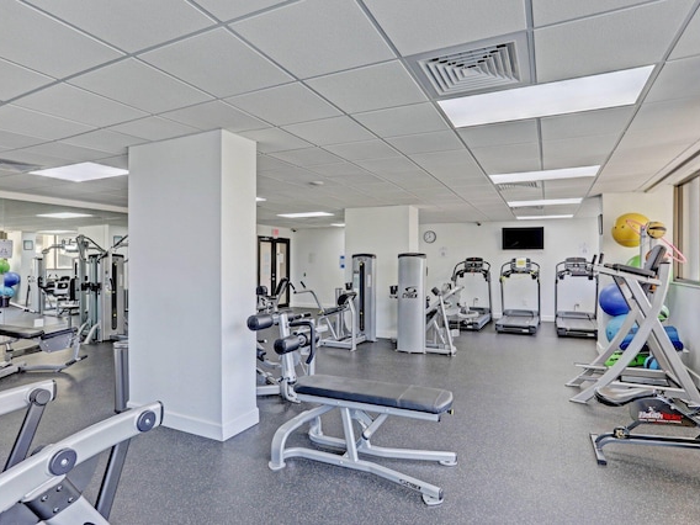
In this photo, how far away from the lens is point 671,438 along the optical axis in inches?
108

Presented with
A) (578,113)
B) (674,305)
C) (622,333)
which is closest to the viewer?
(578,113)

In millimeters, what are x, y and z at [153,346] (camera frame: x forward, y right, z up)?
(3552, -1664, -715)

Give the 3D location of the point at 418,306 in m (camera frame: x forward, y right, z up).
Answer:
(6.36, 1.05, -0.67)

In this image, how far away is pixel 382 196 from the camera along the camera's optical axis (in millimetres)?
6199

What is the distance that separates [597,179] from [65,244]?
808 cm

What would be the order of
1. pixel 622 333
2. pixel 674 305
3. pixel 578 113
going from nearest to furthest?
pixel 578 113 → pixel 622 333 → pixel 674 305

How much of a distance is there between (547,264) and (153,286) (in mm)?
8747

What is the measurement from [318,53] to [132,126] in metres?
1.82

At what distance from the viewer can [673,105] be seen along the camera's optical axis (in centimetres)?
259

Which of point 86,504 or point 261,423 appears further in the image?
point 261,423

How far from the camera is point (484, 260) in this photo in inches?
393

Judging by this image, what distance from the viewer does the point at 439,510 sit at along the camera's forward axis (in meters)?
2.28

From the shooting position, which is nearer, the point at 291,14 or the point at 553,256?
the point at 291,14

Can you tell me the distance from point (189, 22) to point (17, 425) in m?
3.53

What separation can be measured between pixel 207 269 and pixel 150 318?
0.79m

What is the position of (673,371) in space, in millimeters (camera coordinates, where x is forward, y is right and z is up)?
(3812, 3007, -1014)

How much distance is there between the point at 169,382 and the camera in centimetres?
345

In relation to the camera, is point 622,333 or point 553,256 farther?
point 553,256

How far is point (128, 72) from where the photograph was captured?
2.20 metres

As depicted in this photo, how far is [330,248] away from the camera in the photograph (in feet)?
39.5

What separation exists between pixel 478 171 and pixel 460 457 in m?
2.95

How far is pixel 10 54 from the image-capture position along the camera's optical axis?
2.02 meters
